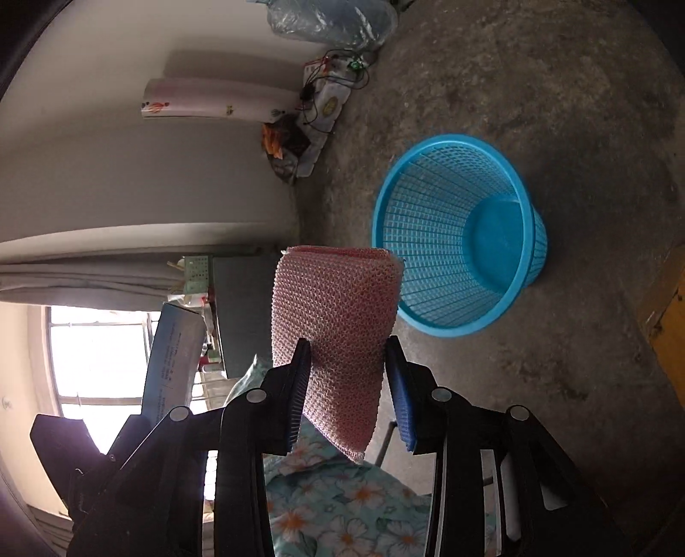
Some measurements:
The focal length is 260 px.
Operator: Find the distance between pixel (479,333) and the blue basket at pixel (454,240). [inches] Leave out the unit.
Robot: 8
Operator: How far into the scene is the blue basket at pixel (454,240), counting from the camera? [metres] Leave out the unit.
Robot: 0.46
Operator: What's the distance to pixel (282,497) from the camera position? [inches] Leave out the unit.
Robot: 10
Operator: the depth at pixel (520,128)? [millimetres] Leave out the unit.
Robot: 348
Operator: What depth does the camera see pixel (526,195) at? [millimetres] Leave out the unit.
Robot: 209
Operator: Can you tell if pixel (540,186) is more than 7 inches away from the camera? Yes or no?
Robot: yes
